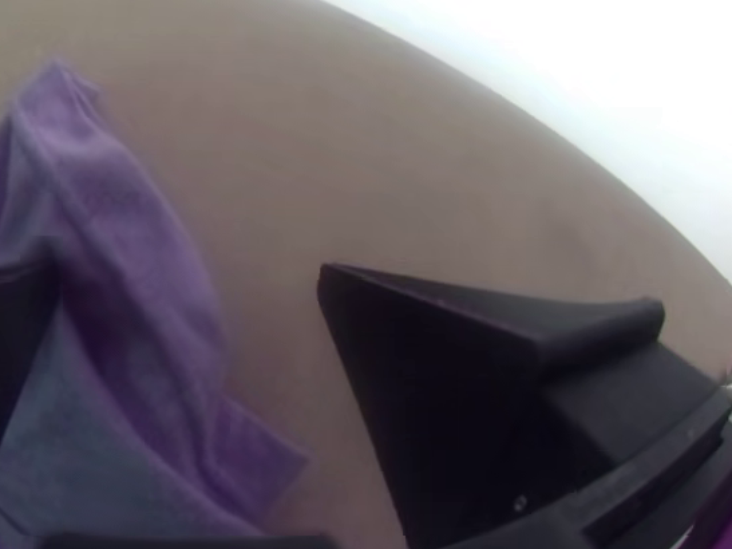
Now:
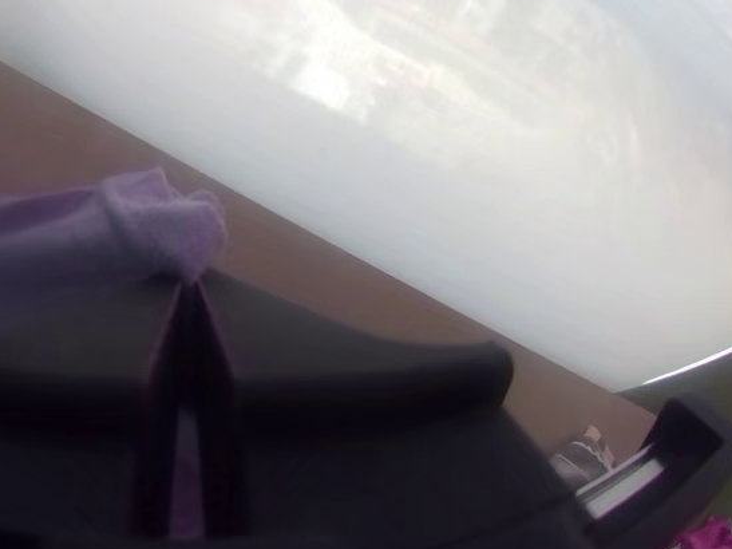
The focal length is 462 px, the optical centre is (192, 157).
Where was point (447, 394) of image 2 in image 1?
on the gripper
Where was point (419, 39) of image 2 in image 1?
out of view
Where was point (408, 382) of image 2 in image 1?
on the gripper
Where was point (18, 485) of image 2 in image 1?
on the gripper
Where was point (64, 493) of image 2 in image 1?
on the gripper
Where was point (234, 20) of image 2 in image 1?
out of view
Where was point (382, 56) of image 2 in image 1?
out of view
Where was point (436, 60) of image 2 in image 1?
out of view
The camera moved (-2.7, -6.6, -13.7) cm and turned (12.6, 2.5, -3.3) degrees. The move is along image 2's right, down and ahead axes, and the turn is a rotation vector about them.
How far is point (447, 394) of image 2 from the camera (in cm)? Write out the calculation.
Match in image 1: it moves with the camera, so can't triangulate
Depth by eye ≈ 3.6 cm
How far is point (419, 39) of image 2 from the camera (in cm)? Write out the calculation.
Match in image 1: out of view, so can't triangulate
Depth by eye ≈ 38.8 cm
